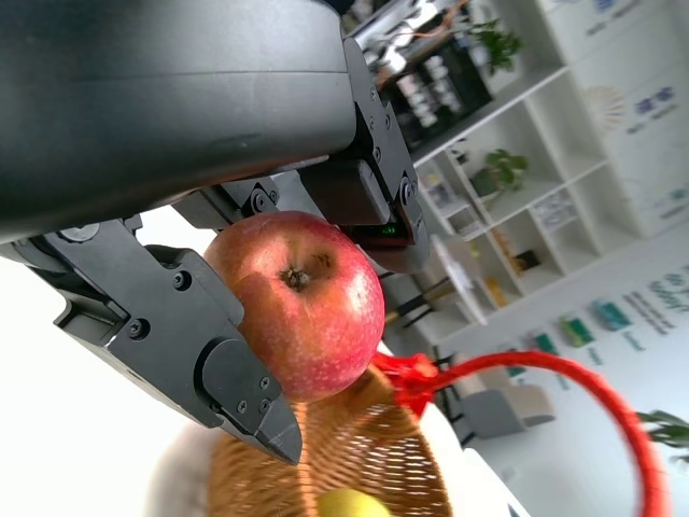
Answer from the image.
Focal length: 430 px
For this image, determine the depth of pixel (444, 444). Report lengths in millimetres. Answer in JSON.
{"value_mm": 604}
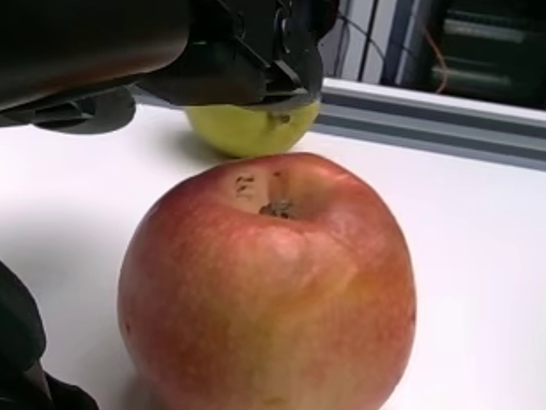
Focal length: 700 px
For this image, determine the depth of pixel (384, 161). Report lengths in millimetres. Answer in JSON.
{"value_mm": 359}
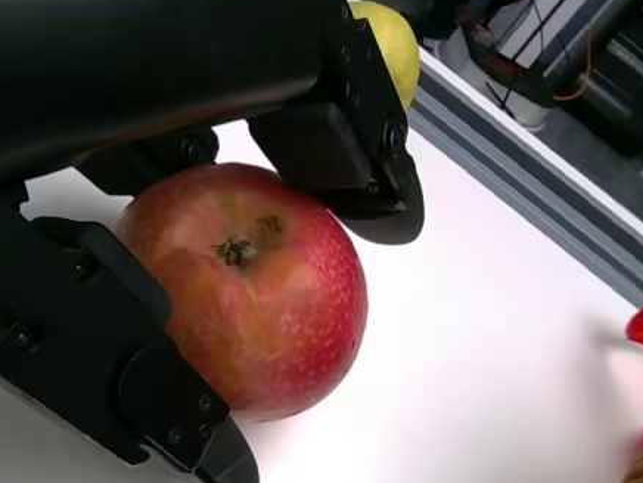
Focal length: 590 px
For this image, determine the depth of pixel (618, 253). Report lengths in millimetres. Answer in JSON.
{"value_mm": 377}
